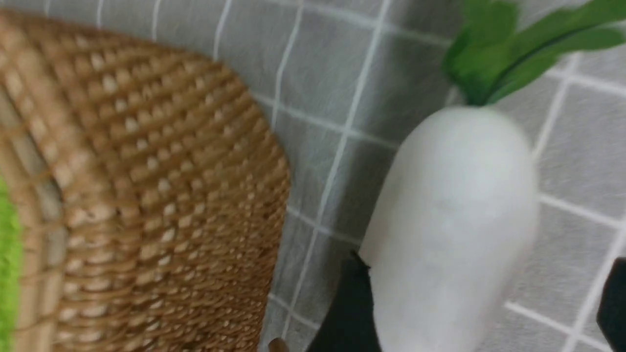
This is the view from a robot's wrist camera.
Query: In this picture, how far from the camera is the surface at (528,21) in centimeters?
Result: 17.8 cm or so.
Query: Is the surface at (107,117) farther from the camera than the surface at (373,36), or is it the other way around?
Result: The surface at (373,36) is deeper.
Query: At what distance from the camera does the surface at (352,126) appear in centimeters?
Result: Somewhere near 21.0 cm.
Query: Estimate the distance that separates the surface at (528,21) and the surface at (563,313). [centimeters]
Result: approx 12.2 cm
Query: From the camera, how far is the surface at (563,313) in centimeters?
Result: About 18.7 cm.
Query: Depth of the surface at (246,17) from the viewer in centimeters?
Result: Roughly 22.5 cm.
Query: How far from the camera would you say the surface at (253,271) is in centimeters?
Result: About 21.3 cm from the camera.
